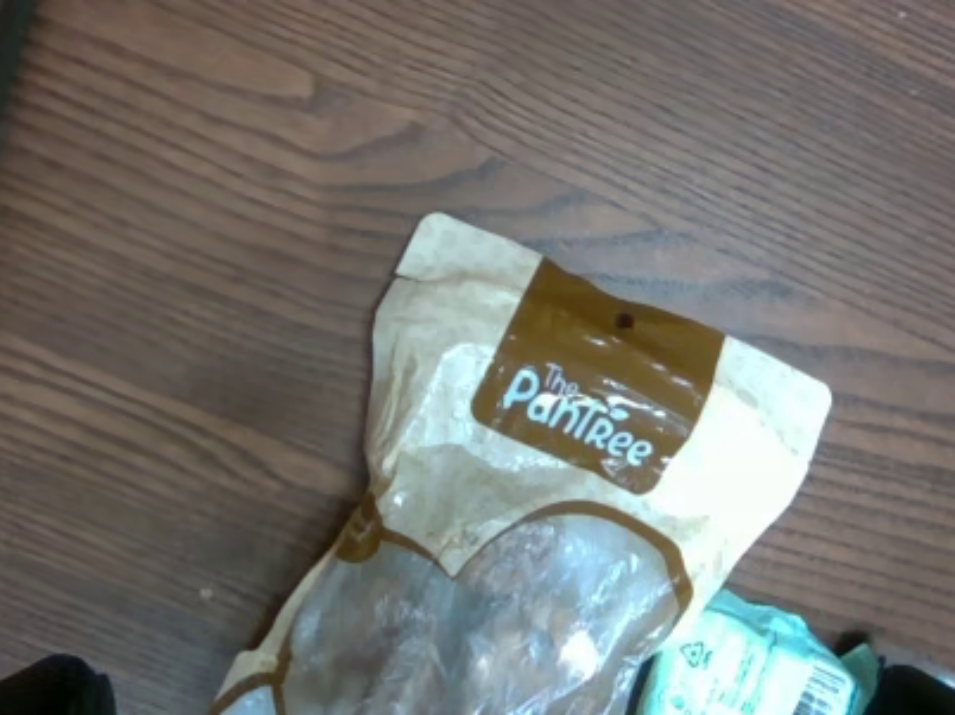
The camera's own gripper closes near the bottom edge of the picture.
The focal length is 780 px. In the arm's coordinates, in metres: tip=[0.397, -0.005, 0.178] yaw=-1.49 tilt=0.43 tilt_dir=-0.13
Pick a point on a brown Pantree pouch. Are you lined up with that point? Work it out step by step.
Brown Pantree pouch: pixel (595, 438)
Going straight down, the gripper lands at: (429, 519)
Gap right in the picture ≈ 0.054 m
Gap up in the picture ≈ 0.025 m
Picture right, in the arm's axes = (cos(yaw), sin(yaw)) = (cos(-1.49), sin(-1.49)) = (0.081, -0.997)
Picture up, in the arm's axes = (-sin(yaw), cos(yaw)) = (0.997, 0.081)
Move = gap right · picture right + gap up · picture up = 0.054 · (0.081, -0.997) + 0.025 · (0.997, 0.081) = (0.029, -0.052) m
Goal = tip + move = (0.397, -0.005) + (0.029, -0.052) = (0.426, -0.057) m
Length of the move = √(0.029² + (-0.052)²) = 0.060 m
Lined up (within 0.02 m)? 0.060 ≥ 0.02, so no
